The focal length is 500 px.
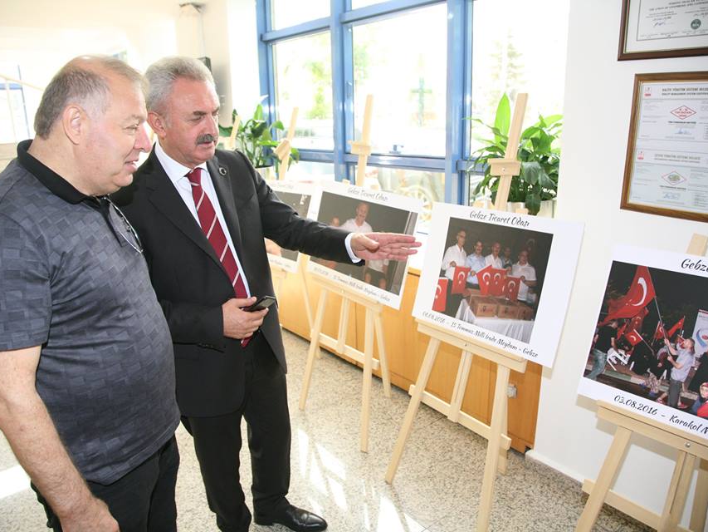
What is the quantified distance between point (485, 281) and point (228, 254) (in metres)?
0.93

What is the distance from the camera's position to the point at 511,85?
113 inches

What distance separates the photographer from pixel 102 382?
1.11m

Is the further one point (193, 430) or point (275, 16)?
point (275, 16)

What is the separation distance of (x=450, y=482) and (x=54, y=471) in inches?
69.2

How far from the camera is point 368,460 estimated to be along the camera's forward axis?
2.47 m

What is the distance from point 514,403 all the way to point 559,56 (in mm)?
1800

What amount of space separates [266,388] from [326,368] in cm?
166

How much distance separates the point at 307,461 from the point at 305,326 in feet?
4.70

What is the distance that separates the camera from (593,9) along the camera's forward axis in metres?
1.83

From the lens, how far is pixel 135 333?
116cm

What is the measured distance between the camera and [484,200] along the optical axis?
2502mm

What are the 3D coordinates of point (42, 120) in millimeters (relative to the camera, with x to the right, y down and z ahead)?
(-643, -299, 1018)

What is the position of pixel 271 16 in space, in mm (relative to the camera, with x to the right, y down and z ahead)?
(-753, -2280, 4569)

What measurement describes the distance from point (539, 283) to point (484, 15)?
1.95m

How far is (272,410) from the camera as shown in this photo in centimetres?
184

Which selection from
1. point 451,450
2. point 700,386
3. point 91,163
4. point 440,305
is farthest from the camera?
point 451,450

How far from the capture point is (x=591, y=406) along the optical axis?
82.8 inches

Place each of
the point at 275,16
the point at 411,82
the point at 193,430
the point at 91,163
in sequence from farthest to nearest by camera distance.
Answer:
the point at 275,16 → the point at 411,82 → the point at 193,430 → the point at 91,163

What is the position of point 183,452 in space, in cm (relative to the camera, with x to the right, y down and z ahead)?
(-88, 96, 256)

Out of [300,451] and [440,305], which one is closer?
[440,305]

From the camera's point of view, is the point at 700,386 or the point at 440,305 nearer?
the point at 700,386

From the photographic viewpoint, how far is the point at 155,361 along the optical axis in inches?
48.2
